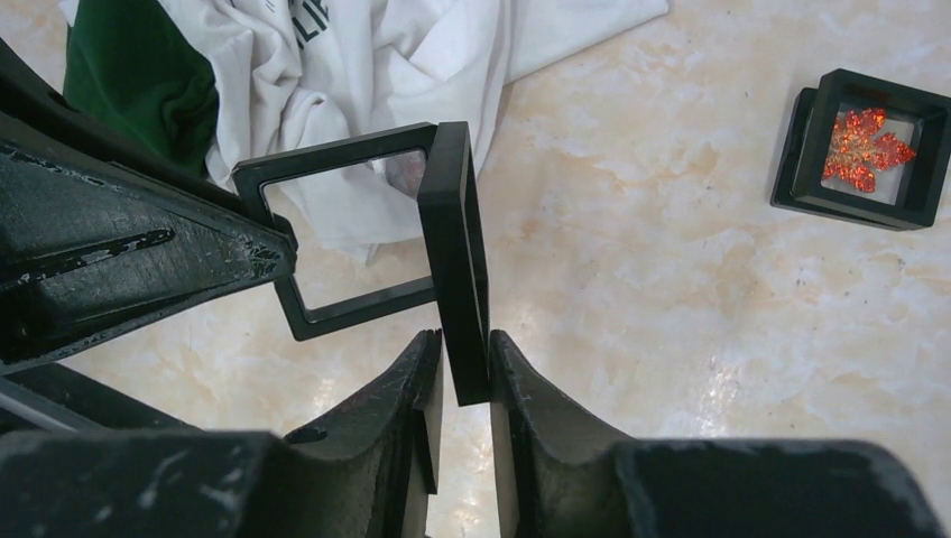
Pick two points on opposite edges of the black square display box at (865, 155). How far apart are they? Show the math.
Physical size ≈ 7.3 cm
Opposite edges: (849, 221), (884, 81)
Size in the image = √((884 − 849)² + (221 − 81)²) = 144 px
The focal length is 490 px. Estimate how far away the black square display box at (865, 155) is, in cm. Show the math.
Depth = focal length × physical size / size in the image = 490 × 7.3 / 144 = 24.8 cm
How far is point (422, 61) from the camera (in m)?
0.324
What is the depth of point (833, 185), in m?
0.264
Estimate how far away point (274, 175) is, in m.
0.156
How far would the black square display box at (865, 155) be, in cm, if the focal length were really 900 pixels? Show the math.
Depth = focal length × physical size / size in the image = 900 × 7.3 / 144 = 45.6 cm
